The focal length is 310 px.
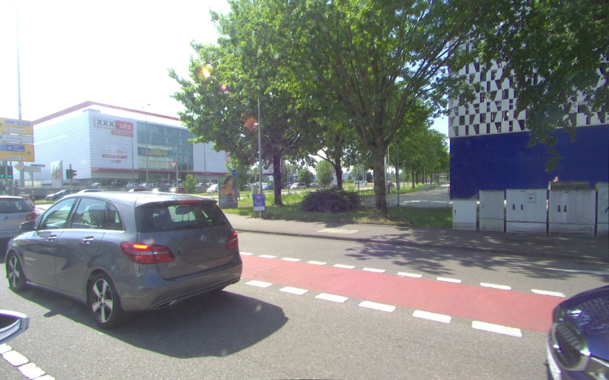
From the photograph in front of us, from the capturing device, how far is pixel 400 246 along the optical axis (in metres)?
9.36

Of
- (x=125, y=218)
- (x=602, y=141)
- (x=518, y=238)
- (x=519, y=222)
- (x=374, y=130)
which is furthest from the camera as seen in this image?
(x=602, y=141)

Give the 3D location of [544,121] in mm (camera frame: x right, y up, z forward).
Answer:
(9620, 2869, 12515)

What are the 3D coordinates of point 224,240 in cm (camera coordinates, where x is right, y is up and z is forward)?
(-111, -59, 427)

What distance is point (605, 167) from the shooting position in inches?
796

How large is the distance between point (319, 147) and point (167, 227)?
24.4 m

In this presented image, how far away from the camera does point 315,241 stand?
1038 centimetres

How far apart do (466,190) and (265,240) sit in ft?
65.4

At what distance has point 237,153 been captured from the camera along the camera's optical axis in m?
23.0

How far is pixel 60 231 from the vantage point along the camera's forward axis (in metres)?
4.26

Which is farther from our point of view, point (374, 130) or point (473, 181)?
point (473, 181)

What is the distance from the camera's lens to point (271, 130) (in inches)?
795

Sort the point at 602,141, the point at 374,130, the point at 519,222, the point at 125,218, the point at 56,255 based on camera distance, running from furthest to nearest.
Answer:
the point at 602,141 → the point at 374,130 → the point at 519,222 → the point at 56,255 → the point at 125,218

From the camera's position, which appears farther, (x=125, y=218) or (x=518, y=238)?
(x=518, y=238)

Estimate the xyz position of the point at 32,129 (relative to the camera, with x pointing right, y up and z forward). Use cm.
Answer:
(-1944, 453, 2224)

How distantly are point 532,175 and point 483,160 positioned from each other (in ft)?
10.7

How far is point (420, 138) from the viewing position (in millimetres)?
54427

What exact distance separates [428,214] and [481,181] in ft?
37.0

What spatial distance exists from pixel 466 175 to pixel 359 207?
10.2 meters

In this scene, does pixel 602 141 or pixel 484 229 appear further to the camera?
pixel 602 141

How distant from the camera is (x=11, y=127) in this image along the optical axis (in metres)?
21.4

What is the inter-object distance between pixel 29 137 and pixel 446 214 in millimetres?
27788

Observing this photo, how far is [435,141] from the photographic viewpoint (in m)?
61.8
